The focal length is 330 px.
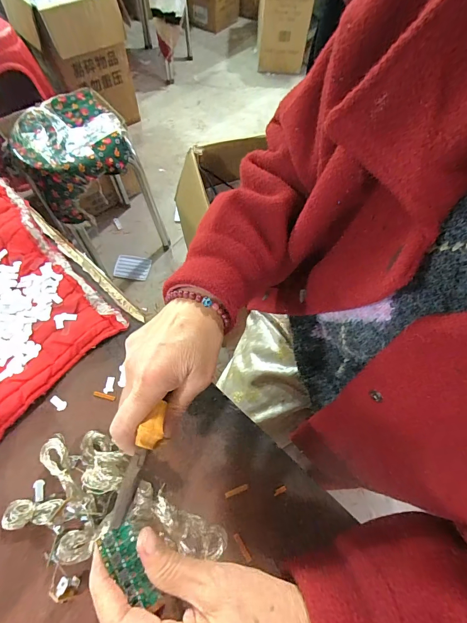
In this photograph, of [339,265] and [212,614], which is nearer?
[212,614]

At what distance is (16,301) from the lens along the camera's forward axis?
0.37 meters

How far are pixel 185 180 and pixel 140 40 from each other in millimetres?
2069

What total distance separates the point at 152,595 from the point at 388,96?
1.060 feet

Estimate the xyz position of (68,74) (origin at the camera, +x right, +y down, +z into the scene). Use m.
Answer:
(-0.699, -1.005, 1.385)

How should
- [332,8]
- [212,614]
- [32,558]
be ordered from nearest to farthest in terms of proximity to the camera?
[212,614] < [32,558] < [332,8]

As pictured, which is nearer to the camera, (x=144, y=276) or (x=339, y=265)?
(x=339, y=265)

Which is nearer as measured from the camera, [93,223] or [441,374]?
[441,374]

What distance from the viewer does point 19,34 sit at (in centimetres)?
125.5

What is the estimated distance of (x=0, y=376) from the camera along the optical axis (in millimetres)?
328

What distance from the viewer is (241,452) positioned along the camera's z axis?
30.7 centimetres

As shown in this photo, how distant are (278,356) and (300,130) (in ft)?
0.95

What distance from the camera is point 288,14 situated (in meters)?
1.76

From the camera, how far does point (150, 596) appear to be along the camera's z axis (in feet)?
0.65

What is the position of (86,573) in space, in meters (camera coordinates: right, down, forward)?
(-0.120, 0.213, 0.265)

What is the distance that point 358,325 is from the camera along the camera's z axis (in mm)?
282

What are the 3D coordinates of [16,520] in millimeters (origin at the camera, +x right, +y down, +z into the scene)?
(-180, 174, 271)

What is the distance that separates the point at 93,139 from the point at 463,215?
3.170 ft

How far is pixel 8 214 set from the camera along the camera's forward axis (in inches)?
16.59

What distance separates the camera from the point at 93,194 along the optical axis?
1299 mm

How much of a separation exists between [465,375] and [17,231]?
1.586ft

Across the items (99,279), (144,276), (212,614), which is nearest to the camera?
(212,614)

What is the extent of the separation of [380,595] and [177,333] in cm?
21.5
